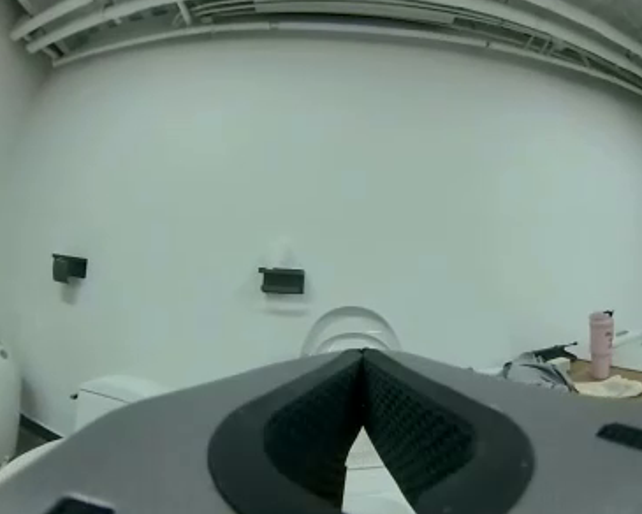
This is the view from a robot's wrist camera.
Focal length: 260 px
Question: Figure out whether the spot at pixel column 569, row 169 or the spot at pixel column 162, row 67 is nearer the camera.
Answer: The spot at pixel column 569, row 169

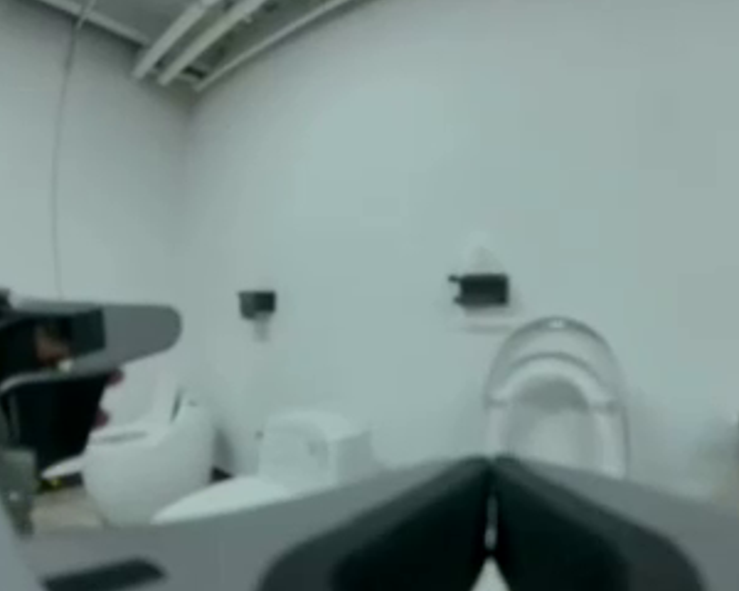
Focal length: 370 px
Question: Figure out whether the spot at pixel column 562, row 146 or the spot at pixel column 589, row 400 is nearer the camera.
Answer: The spot at pixel column 589, row 400

